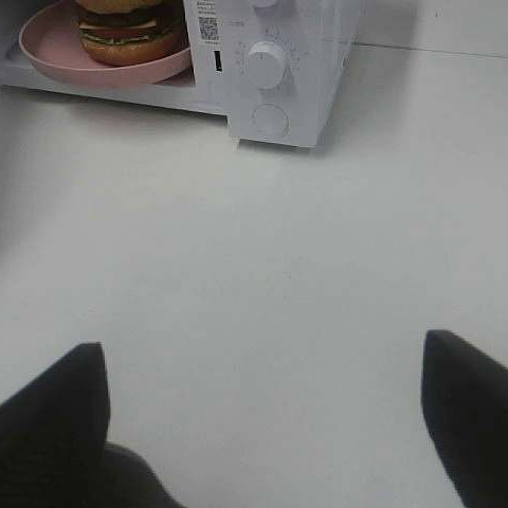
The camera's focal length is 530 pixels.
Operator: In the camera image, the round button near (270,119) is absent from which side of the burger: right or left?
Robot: Left.
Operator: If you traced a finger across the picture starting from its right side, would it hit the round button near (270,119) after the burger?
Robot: No.
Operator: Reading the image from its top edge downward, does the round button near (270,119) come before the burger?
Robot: No.
